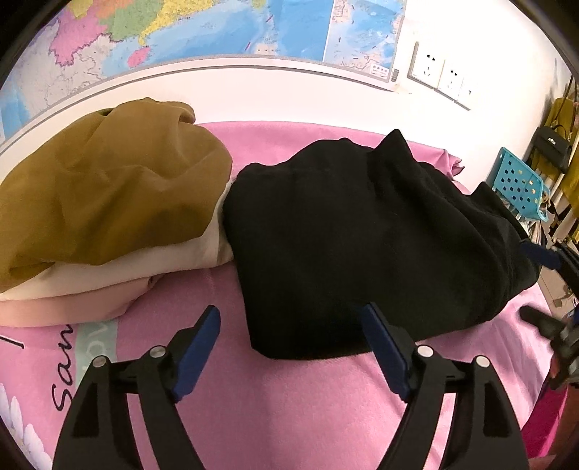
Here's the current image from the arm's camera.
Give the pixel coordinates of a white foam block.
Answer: Not in the image.
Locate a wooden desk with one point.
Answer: Not in the image.
How far off is the folded black garment at x=362, y=246 from whoever took this picture? Write numbers in words.
Answer: Sixteen centimetres.
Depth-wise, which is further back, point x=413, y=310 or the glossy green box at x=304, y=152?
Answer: Not in view.
